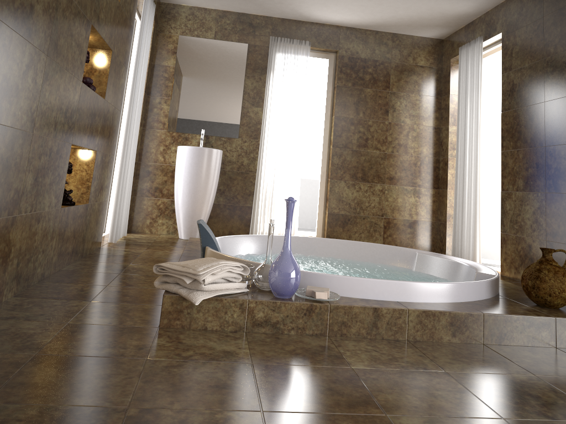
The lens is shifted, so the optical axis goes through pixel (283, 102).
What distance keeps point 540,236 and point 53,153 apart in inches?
137

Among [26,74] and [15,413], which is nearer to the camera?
[15,413]

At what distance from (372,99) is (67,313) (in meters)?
4.14

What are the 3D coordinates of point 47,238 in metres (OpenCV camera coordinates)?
(-1.22, 0.71, 2.47)

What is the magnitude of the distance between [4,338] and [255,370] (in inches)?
33.0

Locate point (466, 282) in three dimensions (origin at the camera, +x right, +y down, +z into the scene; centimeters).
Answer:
(87, 85, 225)

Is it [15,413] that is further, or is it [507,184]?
[507,184]

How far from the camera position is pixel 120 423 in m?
1.11

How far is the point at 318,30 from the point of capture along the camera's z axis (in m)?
5.54

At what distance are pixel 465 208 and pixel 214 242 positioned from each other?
2.98m

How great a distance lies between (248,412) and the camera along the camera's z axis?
121 centimetres

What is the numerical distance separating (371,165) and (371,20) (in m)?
1.63

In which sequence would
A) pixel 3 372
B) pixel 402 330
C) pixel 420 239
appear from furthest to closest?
pixel 420 239 > pixel 402 330 > pixel 3 372

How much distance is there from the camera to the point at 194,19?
5354mm

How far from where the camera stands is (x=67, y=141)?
262cm

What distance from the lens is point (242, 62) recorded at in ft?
17.5

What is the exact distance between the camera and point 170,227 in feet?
16.2

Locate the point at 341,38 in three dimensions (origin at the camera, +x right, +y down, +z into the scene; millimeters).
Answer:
(685, -738, 5562)

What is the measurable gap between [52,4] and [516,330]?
2493mm

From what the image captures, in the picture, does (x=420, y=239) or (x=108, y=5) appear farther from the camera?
(x=420, y=239)

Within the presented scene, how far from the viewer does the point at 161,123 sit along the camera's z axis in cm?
511

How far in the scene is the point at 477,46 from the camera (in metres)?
4.87

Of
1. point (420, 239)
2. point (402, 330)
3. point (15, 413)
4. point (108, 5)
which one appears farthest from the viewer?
point (420, 239)
